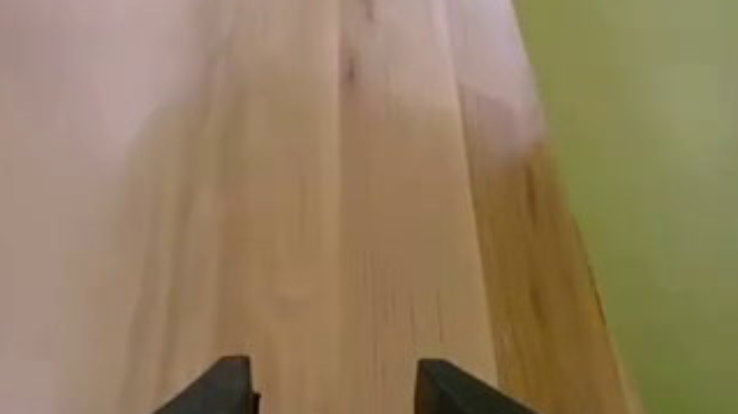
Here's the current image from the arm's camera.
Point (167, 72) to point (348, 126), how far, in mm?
49 millimetres
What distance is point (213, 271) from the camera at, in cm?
14.2 centimetres
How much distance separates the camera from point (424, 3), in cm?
26.2 centimetres
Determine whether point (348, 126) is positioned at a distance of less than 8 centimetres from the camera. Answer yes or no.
no
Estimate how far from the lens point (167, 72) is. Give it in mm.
168 millimetres
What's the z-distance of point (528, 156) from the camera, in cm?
24.2 centimetres
